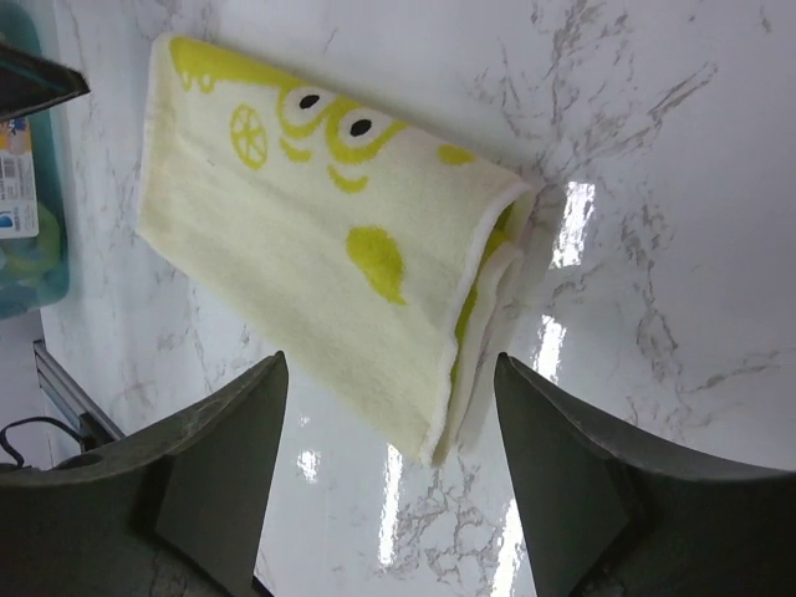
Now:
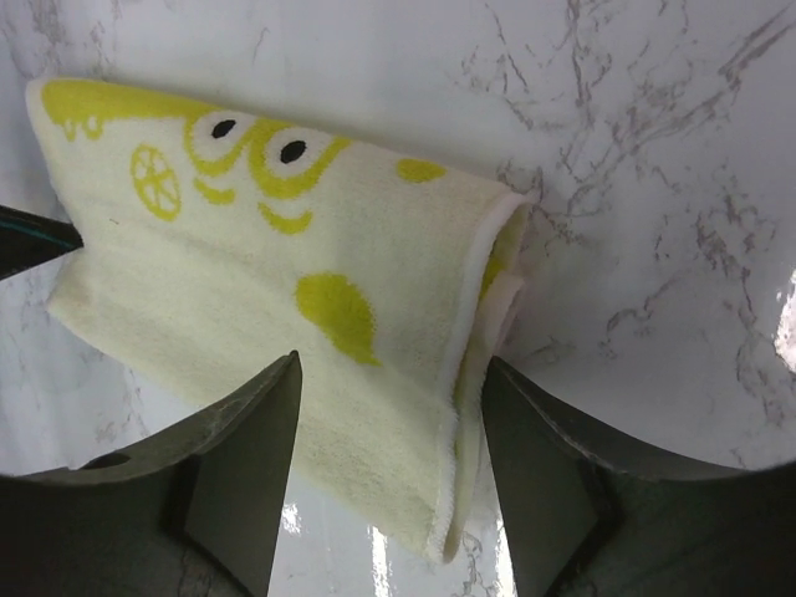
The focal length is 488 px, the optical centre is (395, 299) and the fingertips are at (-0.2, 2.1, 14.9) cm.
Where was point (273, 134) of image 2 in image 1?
[347, 112]
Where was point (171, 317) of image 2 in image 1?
[243, 249]
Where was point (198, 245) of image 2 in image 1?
[275, 193]
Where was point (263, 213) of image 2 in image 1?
[330, 173]
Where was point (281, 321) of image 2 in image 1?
[332, 262]
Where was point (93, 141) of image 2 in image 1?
[205, 94]
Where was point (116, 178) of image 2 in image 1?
[217, 127]
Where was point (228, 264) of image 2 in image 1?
[296, 211]
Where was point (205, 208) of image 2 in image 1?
[285, 163]
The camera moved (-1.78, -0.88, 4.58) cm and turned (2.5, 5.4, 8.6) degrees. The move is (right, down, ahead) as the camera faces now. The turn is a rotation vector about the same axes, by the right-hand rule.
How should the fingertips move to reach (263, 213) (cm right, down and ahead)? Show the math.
Match in image 1: (330, 173)
Lens distortion: too large to triangulate
Depth ≈ 15.8 cm
Right of the camera = (x − centre x) × depth ÷ focal length = (263 − 395) × 15.8 ÷ 488 = -4.3 cm
Down from the camera = (y − centre y) × depth ÷ focal length = (213 − 299) × 15.8 ÷ 488 = -2.8 cm
Offset = (right, down, depth) − fingertips = (-4.3, -2.8, 15.8) − (-0.2, 2.1, 14.9) = (-4.1, -4.9, 0.9) cm
Between the fingers? no
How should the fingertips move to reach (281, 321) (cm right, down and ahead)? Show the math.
Match in image 1: (332, 262)
Lens distortion: small
With the camera's turn undone = (332, 262) rotated by (-2.5, -5.4, -8.6) degrees = (282, 296)
Disparity in y = 296 − 321 = -25 px
Pixels from centre = 296 − 299 = -3 px
Depth = (focal length × move down − pixels from centre × move ahead) ÷ disparity = (488 × (-0.88) − (-3) × 4.58) ÷ (-25) = (-429.44 − (-13.74)) ÷ (-25) = -415.7 ÷ (-25) = 16.6 cm
Right of the camera = (x − centre x) × depth ÷ focal length = (281 − 395) × 16.6 ÷ 488 = -3.9 cm
Down from the camera = (y − centre y) × depth ÷ focal length = (321 − 299) × 16.6 ÷ 488 = 0.7 cm
Offset = (right, down, depth) − fingertips = (-3.9, 0.7, 16.6) − (-0.2, 2.1, 14.9) = (-3.7, -1.4, 1.7) cm
Between the fingers? no
